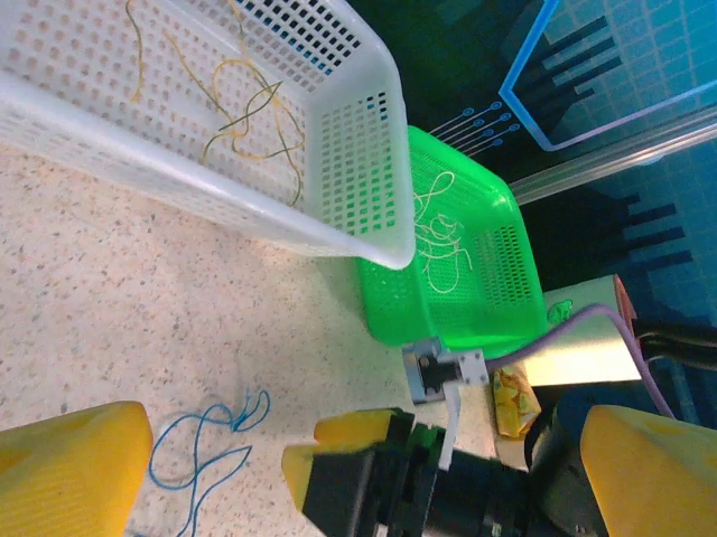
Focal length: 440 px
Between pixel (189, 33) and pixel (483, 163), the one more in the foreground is pixel (189, 33).
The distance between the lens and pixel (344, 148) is 0.47 m.
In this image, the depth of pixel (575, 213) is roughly 0.84 m.
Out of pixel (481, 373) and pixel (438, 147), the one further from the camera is pixel (438, 147).
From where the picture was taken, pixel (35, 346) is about 0.25 m away.
